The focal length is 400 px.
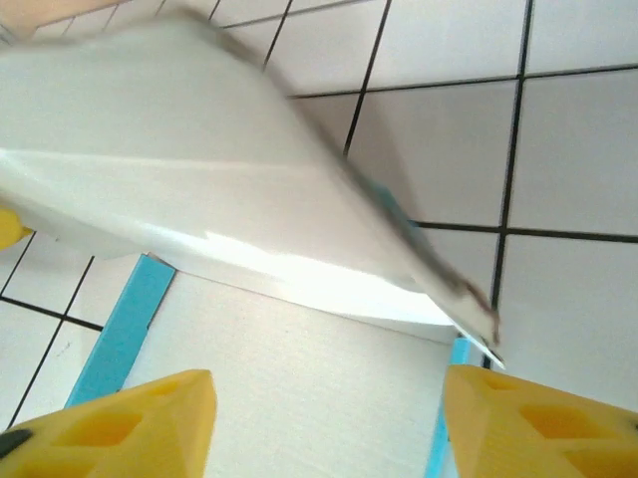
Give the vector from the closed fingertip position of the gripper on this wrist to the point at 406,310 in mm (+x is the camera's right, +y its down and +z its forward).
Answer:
(42, -1, 105)

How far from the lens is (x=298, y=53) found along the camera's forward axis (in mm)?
322

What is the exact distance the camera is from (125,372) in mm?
250

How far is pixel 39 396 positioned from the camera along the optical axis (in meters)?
0.277

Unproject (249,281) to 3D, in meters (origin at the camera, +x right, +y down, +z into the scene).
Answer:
(-0.043, 0.024, 0.244)

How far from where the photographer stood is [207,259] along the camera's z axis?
259mm

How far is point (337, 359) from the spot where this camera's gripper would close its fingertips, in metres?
0.113

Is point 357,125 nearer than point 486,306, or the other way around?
point 486,306

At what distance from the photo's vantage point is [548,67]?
224 millimetres

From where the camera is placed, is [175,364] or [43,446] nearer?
[43,446]

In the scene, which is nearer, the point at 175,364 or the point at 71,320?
the point at 175,364

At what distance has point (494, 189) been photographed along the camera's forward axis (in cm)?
20.7

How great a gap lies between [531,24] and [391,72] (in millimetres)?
89

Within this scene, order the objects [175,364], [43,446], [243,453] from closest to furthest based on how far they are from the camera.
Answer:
[43,446] < [243,453] < [175,364]

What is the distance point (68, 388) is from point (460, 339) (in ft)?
0.853

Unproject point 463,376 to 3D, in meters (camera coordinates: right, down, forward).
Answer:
(0.030, 0.028, 0.082)

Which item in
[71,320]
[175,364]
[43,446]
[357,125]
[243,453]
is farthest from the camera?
[71,320]

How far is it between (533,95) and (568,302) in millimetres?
121

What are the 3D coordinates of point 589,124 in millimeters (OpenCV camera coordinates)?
(140, -61, 201)

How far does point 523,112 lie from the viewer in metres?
0.219

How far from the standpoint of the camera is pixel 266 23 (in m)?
0.360

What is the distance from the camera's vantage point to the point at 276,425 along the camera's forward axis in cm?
20.1

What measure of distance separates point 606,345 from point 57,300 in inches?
14.30

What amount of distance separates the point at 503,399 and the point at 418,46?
26.3 centimetres

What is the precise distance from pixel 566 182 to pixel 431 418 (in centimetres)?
13.2

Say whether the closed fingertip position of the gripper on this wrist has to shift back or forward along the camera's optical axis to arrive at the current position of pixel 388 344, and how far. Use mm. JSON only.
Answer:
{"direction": "forward", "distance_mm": 103}

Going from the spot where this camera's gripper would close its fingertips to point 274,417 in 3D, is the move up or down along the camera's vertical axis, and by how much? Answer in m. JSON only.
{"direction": "down", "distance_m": 0.056}
